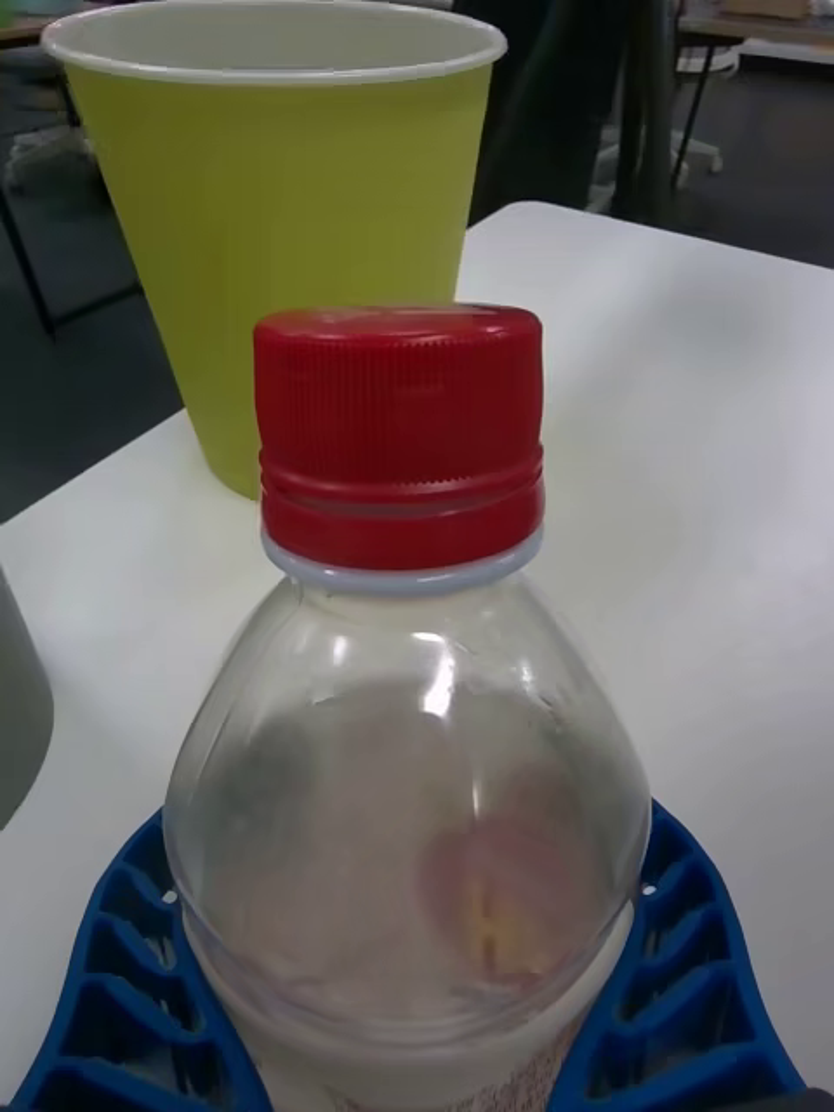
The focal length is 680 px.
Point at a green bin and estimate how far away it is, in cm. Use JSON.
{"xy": [277, 226], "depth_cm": 29.2}
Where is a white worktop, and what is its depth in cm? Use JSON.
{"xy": [695, 454], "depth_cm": 48.1}
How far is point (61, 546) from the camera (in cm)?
39.8
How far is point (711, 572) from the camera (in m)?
0.399
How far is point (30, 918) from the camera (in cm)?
25.9
